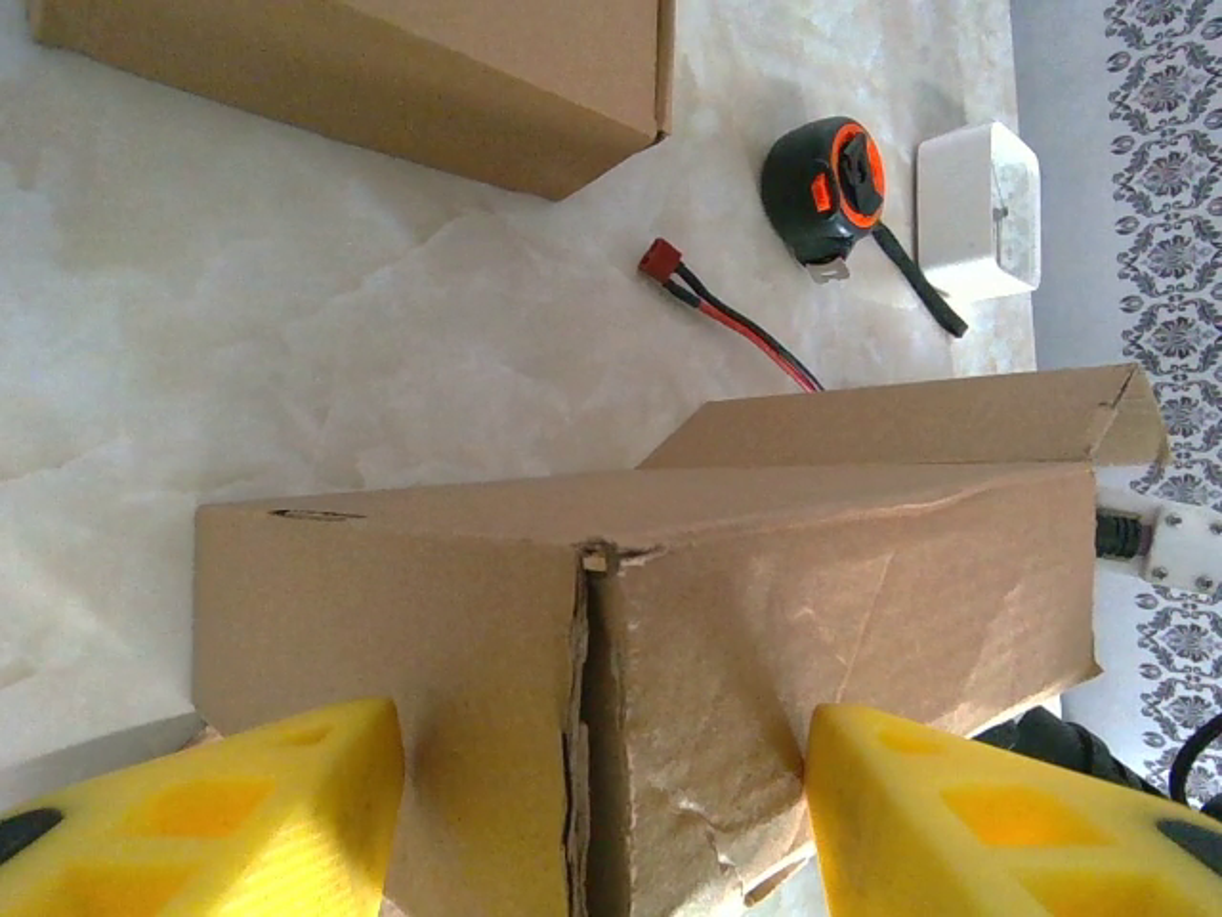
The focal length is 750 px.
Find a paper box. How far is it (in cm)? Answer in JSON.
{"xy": [621, 640], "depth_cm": 7.7}
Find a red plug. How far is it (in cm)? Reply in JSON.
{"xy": [659, 262], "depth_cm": 28.3}
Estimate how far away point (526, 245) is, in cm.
25.2
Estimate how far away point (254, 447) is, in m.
0.195
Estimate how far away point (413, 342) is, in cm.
22.5
